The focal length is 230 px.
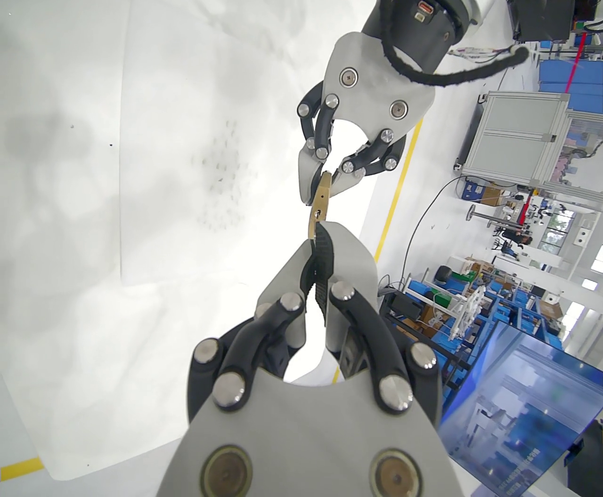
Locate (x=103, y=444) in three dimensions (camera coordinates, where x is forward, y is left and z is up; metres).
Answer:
(0.321, 0.336, -0.352)

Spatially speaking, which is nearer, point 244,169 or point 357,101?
point 357,101

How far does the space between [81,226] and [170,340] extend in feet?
0.687

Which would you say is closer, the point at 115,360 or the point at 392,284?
the point at 115,360

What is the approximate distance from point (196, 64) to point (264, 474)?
0.324 m

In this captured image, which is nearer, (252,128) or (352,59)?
(352,59)

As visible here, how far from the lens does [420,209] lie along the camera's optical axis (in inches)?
98.23

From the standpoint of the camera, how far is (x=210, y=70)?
0.246m

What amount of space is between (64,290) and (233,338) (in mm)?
290

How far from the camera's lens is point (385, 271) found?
8.098 ft

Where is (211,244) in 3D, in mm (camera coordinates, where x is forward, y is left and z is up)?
(320, 131, -14)

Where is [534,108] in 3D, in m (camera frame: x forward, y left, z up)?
(2.190, -2.446, 1.335)

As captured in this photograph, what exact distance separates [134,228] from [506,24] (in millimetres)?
4193

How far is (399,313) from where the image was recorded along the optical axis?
2.145 m

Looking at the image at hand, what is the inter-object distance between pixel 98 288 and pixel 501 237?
7.516m

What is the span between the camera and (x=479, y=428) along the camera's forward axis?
168.1 centimetres

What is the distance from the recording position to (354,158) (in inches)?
6.41

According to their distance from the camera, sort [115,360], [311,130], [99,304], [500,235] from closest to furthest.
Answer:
[311,130], [99,304], [115,360], [500,235]

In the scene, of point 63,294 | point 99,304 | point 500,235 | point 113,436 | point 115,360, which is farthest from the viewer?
point 500,235

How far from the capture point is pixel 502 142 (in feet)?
7.898

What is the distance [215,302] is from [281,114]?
1.006ft

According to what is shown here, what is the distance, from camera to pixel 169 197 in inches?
10.45

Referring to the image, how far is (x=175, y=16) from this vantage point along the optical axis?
0.685 ft
